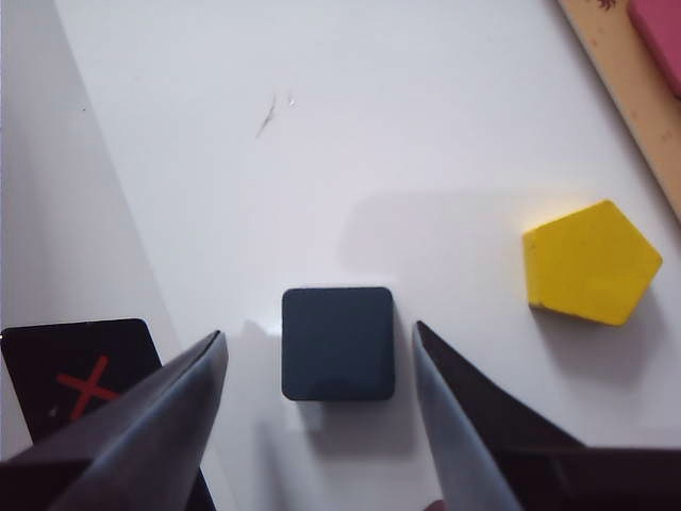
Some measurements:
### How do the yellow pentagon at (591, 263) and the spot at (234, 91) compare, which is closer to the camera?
yellow pentagon at (591, 263)

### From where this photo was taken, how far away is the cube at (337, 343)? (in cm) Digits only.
13.8

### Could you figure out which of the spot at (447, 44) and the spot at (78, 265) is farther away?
spot at (78, 265)

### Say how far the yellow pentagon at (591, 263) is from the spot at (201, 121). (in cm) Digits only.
12.8

